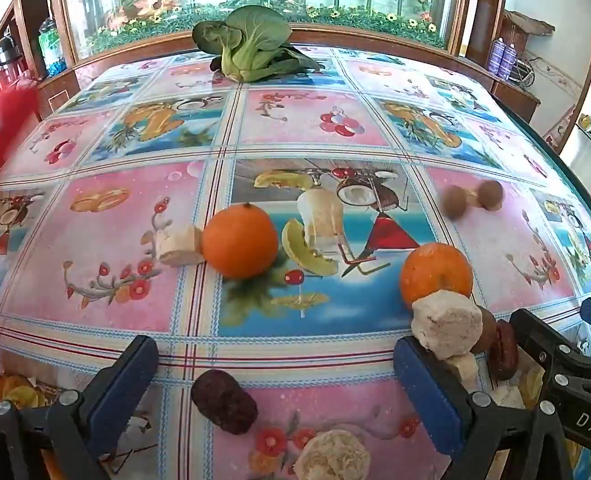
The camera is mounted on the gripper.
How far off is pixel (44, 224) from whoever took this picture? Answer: 14.3 centimeters
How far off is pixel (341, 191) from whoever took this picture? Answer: 17.2 centimeters
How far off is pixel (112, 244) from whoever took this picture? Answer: 13.5 centimeters
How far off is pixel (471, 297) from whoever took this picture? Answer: 12.9 centimeters
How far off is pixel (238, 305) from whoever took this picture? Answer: 11.9 centimeters
